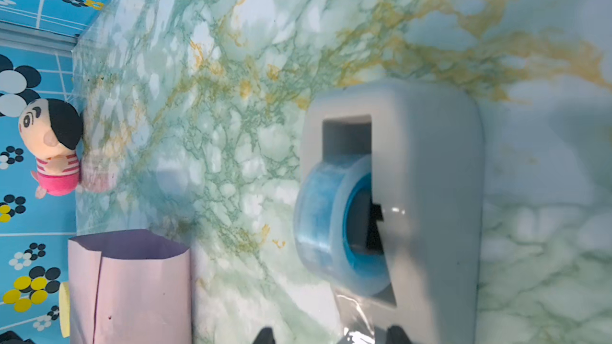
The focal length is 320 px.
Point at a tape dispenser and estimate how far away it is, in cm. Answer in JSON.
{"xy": [387, 217], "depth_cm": 10.1}
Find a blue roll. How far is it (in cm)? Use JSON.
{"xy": [339, 177], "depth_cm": 10.4}
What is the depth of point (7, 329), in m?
0.695
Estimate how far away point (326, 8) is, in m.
0.180
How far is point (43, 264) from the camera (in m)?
0.731
